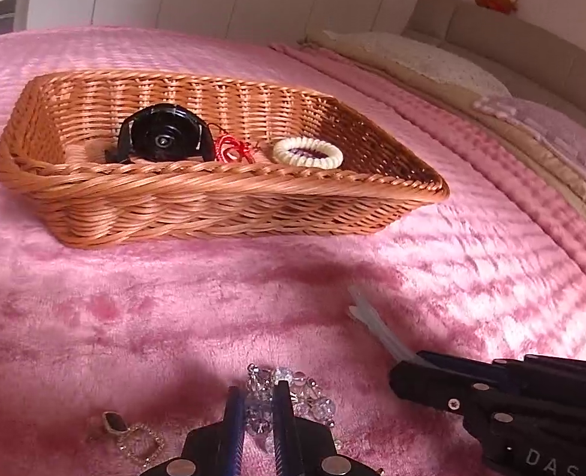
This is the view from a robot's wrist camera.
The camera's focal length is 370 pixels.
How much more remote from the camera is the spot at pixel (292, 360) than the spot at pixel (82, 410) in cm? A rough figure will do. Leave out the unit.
5
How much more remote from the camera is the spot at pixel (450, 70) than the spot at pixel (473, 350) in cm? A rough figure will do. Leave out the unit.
84
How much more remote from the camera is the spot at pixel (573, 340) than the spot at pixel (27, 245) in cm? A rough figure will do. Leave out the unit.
12
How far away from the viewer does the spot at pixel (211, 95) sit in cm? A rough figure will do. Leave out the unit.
31
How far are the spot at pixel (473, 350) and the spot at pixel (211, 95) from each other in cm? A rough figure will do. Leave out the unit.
29
